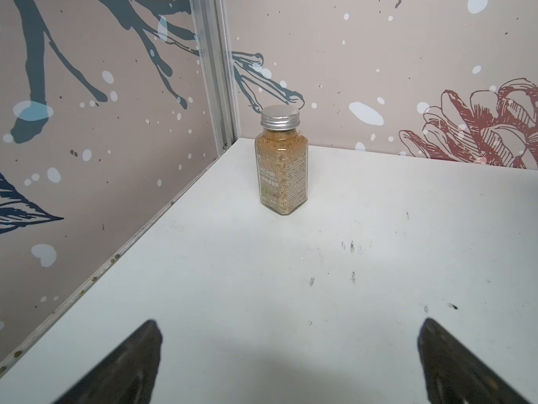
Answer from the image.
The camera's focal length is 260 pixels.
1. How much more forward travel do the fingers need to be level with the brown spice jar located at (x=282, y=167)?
8.0 in
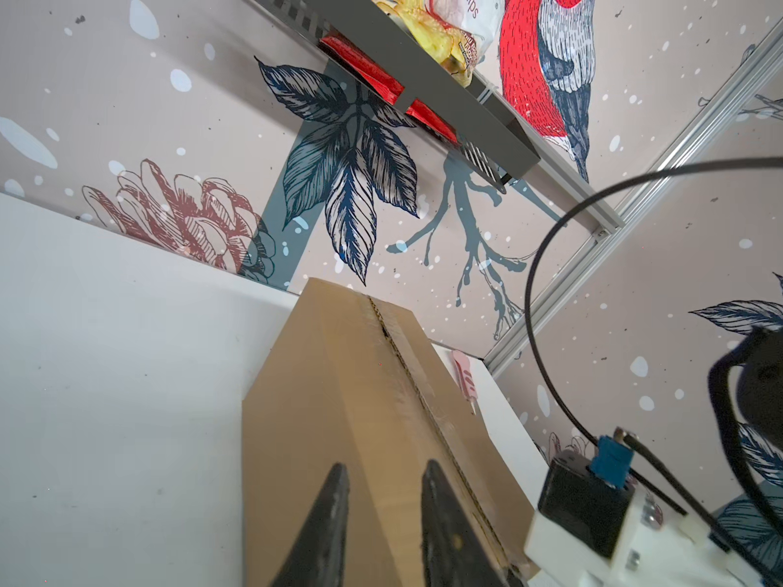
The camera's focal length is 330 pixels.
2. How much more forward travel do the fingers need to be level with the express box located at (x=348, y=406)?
3.8 in
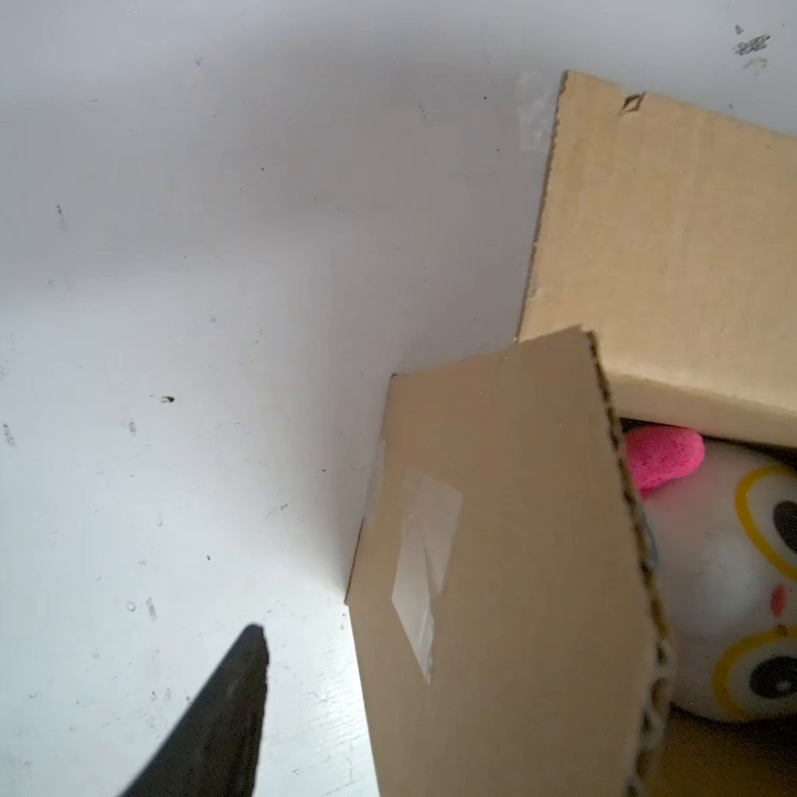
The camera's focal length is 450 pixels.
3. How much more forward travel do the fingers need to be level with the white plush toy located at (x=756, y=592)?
2.6 in
